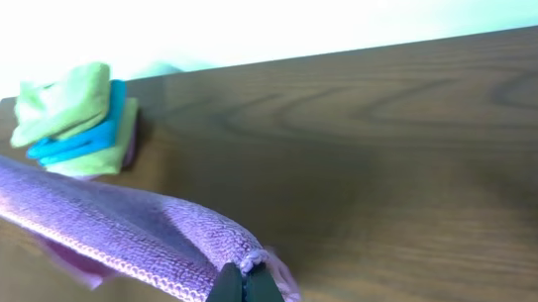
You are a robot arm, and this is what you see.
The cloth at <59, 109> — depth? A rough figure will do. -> About 47 centimeters from the camera.
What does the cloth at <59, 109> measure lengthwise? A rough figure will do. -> I'd guess 15 centimeters.
